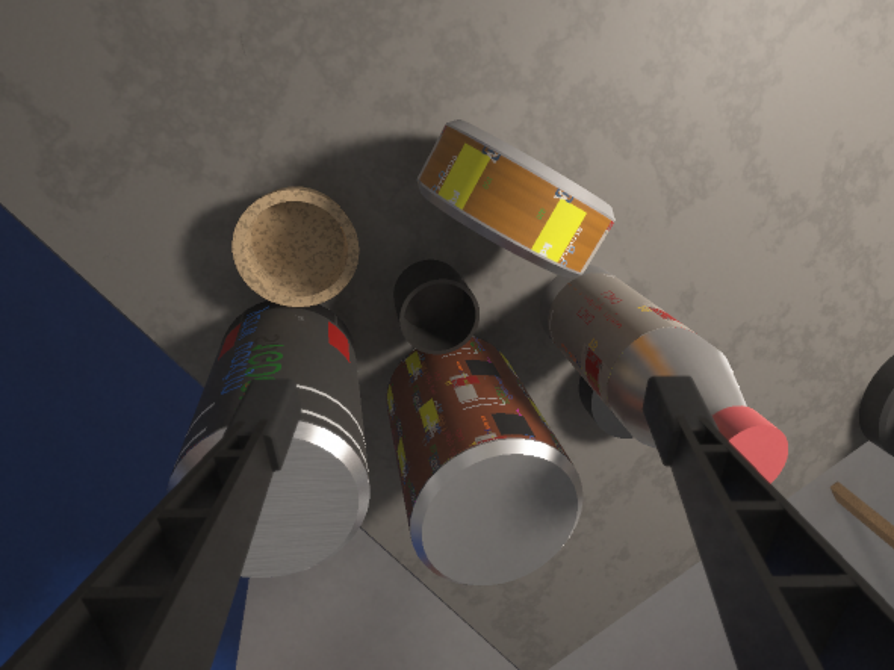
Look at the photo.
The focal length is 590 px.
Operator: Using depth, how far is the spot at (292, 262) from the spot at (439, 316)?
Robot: Approximately 8 cm.
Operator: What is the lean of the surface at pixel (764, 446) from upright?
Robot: Approximately 90°.
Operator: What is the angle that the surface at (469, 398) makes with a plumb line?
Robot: Approximately 0°.
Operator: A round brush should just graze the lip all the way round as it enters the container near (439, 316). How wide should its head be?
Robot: Approximately 3 cm.
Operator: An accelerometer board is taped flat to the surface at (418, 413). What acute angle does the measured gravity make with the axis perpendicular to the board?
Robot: Approximately 90°.
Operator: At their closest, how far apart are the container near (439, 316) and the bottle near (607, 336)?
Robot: Approximately 4 cm.
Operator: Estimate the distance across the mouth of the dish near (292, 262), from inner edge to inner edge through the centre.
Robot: Approximately 5 cm.
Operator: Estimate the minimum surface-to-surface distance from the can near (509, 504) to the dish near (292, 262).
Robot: Approximately 5 cm.
